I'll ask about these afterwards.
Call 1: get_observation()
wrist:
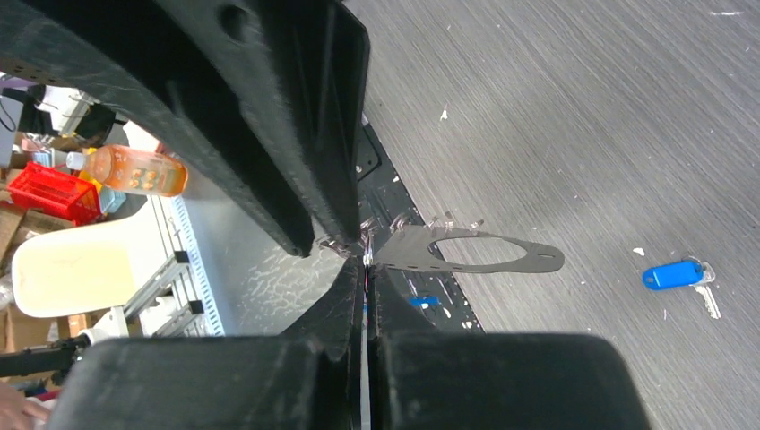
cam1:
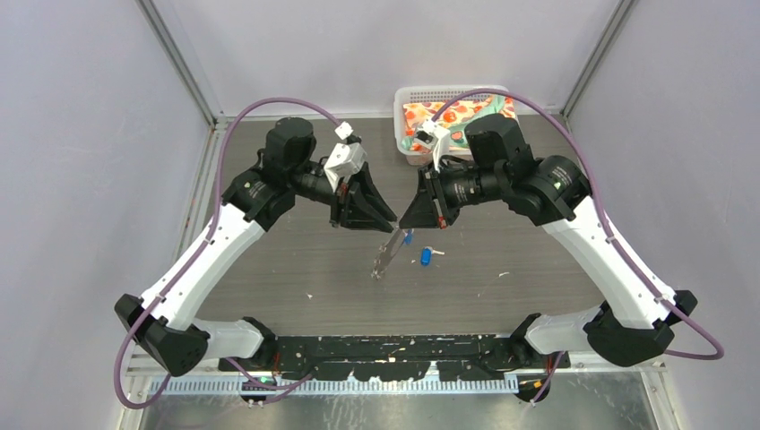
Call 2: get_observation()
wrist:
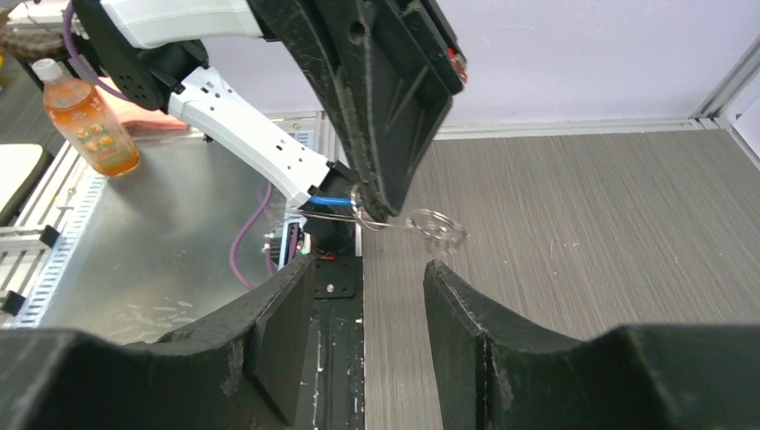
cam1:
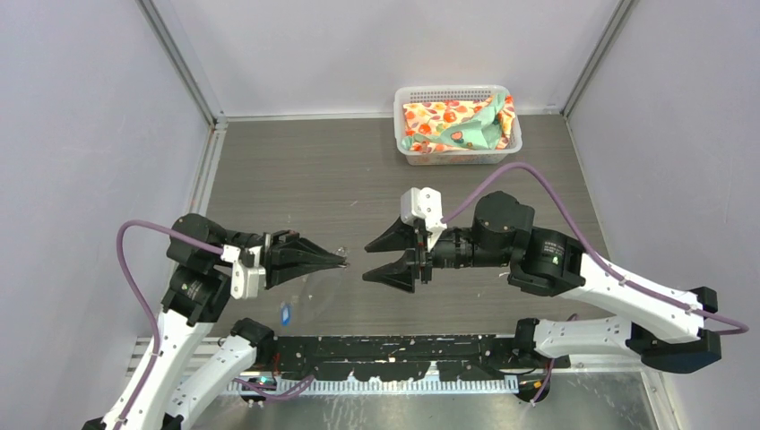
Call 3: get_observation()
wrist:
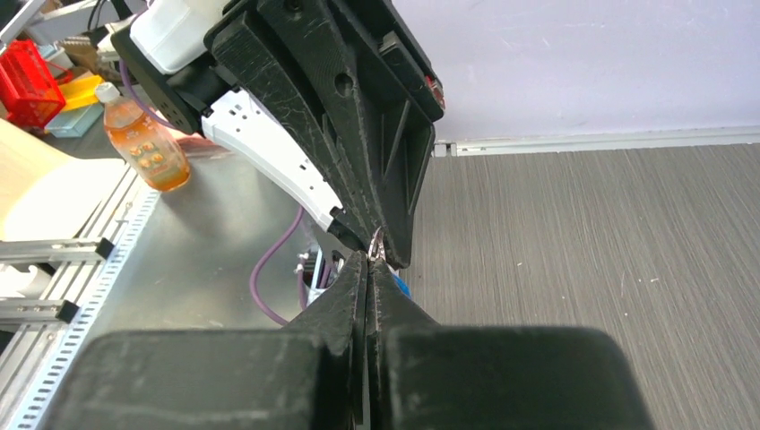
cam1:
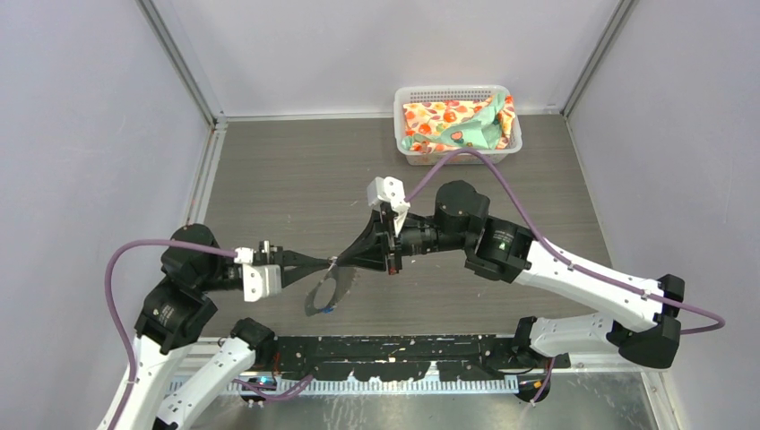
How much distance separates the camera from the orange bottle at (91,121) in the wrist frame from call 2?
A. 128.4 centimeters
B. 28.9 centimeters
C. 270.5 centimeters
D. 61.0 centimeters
D. 61.0 centimeters
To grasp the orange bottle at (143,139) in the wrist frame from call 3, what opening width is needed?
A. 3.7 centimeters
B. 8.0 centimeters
B. 8.0 centimeters
